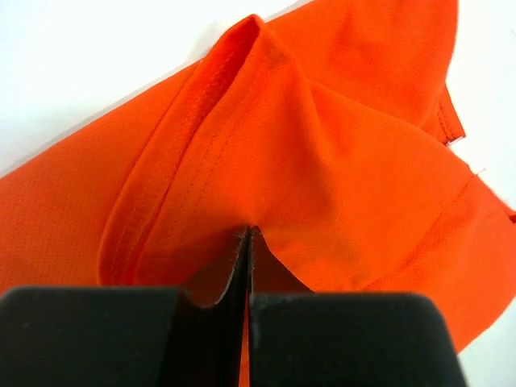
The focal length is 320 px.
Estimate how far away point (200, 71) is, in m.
0.128
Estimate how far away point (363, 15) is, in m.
0.148
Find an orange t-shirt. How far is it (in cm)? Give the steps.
Pixel: (347, 169)
Edge pixels: (6, 175), (476, 175)
Apparent span = 476 - 6 = 470 px
Real span ≈ 22.5 cm
Depth = focal length × real span / apparent span = 320 × 22.5 / 470 = 15.3 cm
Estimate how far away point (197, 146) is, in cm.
13.3
